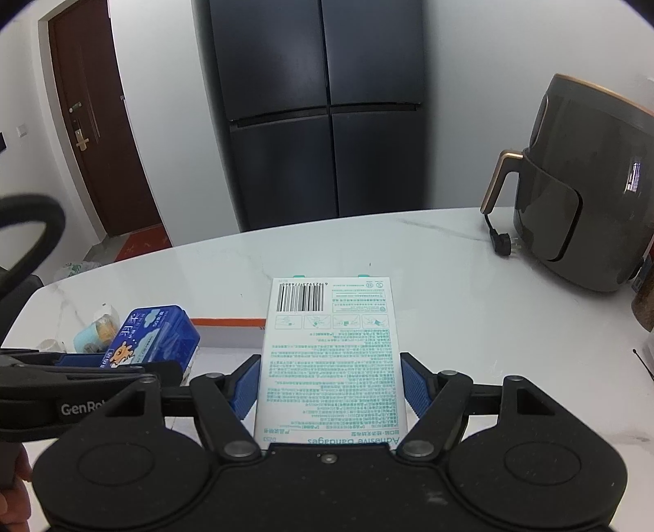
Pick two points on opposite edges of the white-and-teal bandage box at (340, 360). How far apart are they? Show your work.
Actual size ≈ 6.1 cm
Endpoints: (262, 359), (400, 362)
Size in the image = √((400 - 262)² + (362 - 359)²) = 138 px
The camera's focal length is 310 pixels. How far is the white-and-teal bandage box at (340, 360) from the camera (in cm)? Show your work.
Distance = focal length × actual size / size in the image = 310 × 6.1 / 138 = 13.7 cm
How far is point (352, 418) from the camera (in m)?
0.114
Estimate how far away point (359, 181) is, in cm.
127.0
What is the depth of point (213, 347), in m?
0.341
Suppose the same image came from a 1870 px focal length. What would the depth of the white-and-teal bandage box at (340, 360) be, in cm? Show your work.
Distance = focal length × actual size / size in the image = 1870 × 6.1 / 138 = 82.7 cm
